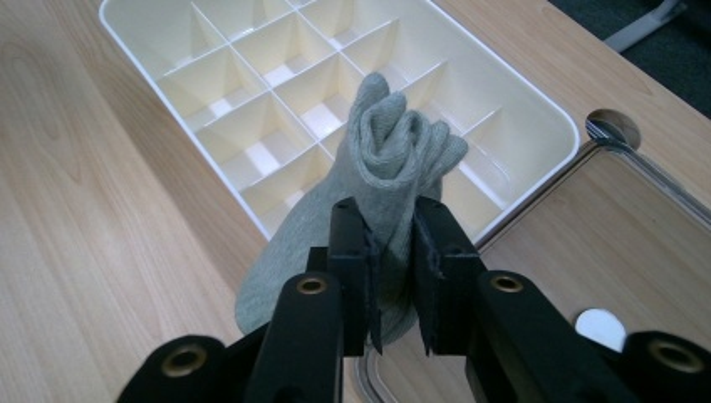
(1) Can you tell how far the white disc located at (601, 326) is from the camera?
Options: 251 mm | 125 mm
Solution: 251 mm
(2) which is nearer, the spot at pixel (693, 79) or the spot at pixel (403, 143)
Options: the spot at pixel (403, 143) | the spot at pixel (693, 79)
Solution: the spot at pixel (403, 143)
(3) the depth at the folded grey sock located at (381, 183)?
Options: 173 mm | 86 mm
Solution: 86 mm
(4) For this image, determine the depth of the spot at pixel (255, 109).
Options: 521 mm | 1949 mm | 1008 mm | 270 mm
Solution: 270 mm
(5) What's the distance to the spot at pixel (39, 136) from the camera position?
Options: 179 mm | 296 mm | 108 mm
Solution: 296 mm
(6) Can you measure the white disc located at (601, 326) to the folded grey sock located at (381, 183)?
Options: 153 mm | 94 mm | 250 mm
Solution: 250 mm
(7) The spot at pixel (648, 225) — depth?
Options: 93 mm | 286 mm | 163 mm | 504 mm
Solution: 286 mm
